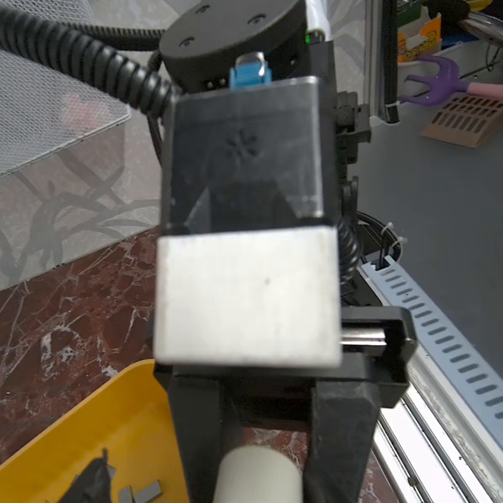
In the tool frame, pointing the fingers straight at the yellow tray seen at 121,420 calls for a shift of 0.094 metres left and 0.221 metres down.
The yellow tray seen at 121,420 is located 0.330 metres from the end effector's fingertips.
